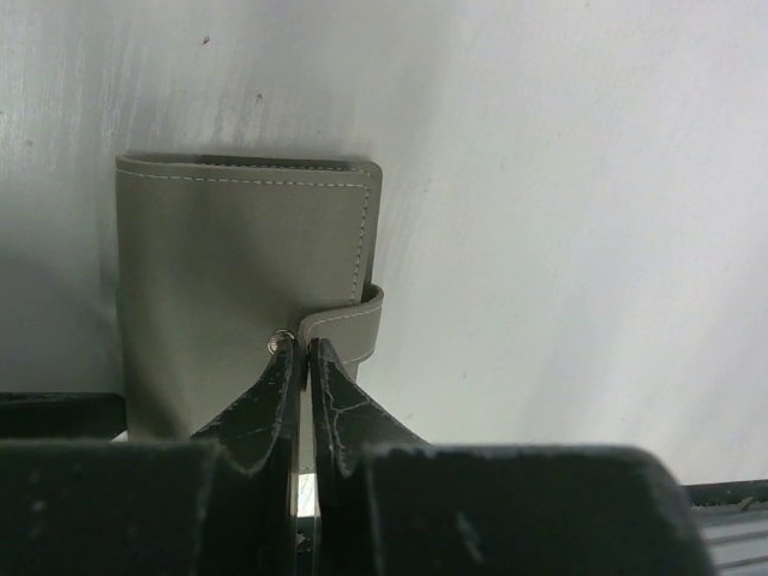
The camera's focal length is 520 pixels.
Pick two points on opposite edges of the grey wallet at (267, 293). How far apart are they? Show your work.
Physical size ≈ 8.0 cm
Opposite edges: (121, 296), (381, 291)
Size in pixels = √((381 - 121)² + (296 - 291)²) = 260 px
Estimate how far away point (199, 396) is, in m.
0.160
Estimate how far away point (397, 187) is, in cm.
17.6
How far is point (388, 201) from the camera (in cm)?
17.7
